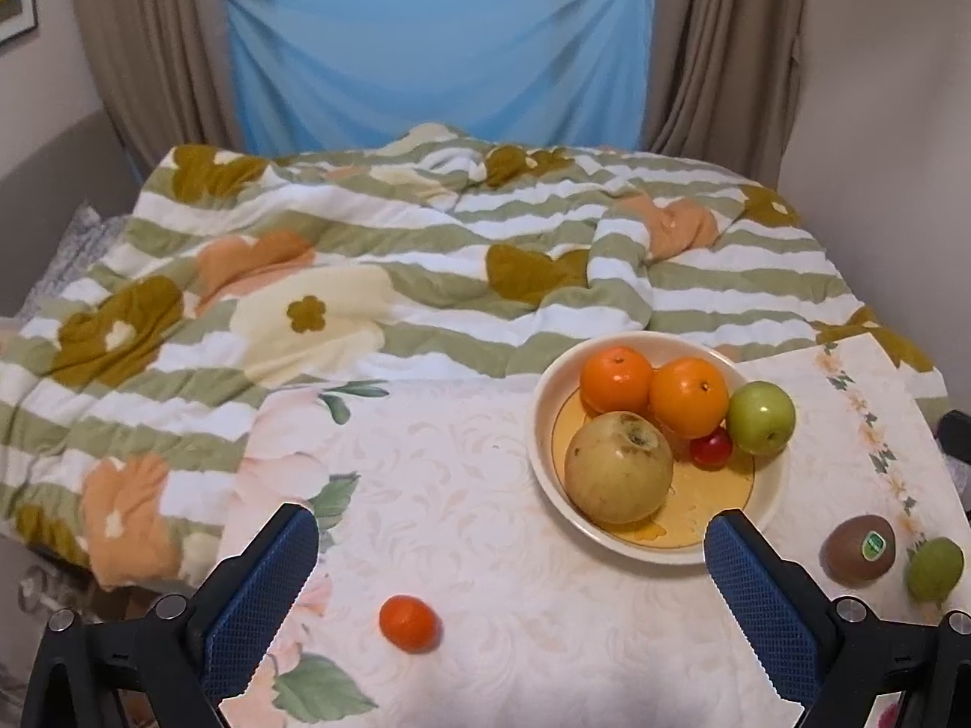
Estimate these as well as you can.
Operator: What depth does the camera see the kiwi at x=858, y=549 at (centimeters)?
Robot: 24.3
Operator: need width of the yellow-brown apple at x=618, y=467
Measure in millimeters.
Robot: 71
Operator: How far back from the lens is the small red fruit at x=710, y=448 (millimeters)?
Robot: 314
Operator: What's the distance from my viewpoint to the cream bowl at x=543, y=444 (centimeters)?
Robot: 32.6
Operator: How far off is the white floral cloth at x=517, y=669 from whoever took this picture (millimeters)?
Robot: 240
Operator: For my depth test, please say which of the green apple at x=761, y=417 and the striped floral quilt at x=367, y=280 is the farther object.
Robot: striped floral quilt
